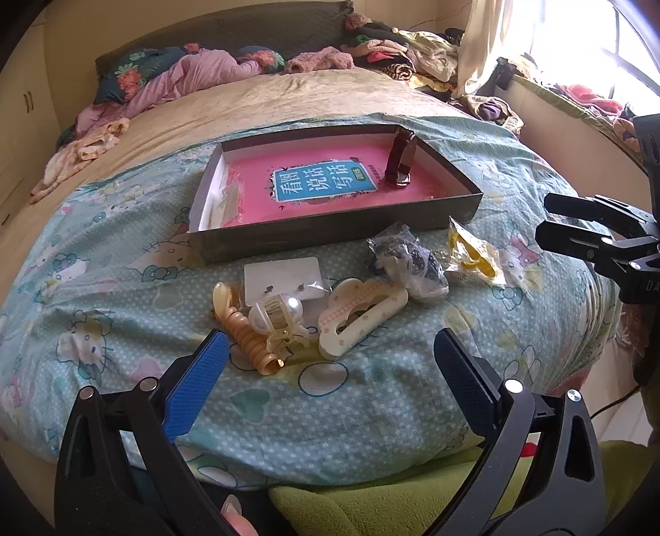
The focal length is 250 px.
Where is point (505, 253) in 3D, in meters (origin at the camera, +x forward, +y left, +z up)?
(0.241, -0.201, 0.011)

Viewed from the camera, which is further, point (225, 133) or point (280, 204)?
point (225, 133)

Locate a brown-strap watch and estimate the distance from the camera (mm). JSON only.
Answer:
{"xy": [399, 158], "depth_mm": 268}

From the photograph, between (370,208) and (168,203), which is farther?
(168,203)

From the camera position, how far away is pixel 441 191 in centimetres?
30.3

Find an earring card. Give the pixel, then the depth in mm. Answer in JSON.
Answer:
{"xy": [284, 280], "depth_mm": 206}

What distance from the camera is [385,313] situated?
0.178 meters

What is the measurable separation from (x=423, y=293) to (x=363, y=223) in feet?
0.269

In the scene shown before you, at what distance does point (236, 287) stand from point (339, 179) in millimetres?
189

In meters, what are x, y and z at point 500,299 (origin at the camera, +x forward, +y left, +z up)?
(0.205, -0.166, -0.035)

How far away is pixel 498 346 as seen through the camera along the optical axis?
17.8cm

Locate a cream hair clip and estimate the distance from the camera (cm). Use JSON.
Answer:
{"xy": [359, 315], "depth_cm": 17.9}

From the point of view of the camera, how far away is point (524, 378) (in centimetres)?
16.9

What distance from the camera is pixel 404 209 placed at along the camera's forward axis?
0.223 meters

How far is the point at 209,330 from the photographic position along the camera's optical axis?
0.179 m

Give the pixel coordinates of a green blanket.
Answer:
(392, 503)

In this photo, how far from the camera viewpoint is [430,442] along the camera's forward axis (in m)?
0.148

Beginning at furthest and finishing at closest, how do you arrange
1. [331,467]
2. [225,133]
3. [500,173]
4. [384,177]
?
[225,133] > [500,173] > [384,177] > [331,467]

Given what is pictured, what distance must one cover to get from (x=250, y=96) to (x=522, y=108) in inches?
71.66

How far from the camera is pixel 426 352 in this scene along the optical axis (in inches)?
6.92

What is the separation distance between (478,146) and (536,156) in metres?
0.199

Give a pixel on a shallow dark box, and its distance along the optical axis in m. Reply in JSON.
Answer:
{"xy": [330, 234], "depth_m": 0.228}

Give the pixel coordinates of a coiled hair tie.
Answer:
(252, 342)
